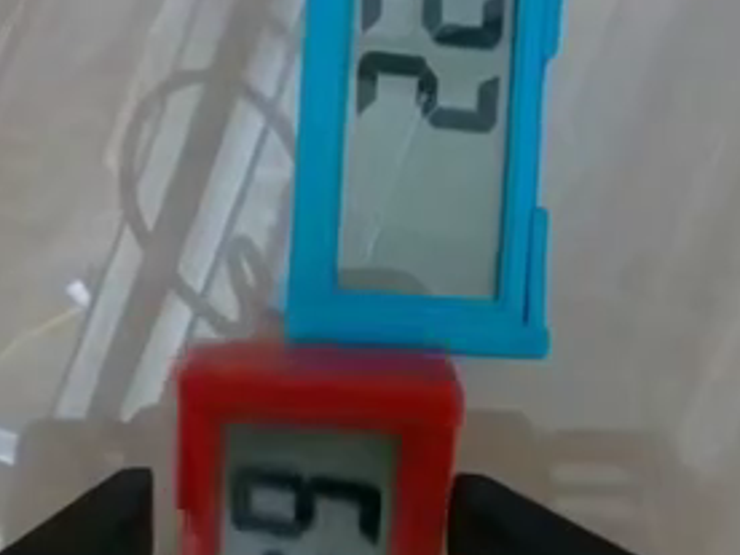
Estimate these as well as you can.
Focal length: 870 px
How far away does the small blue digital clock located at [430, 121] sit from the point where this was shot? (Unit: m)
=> 0.126m.
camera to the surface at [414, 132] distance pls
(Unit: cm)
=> 12.6cm.
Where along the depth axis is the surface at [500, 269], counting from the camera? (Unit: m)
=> 0.123m.
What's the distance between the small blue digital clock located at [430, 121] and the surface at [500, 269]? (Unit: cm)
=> 2.3cm.
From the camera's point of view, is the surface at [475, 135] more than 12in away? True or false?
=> False.
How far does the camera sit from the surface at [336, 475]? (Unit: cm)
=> 11.0cm.
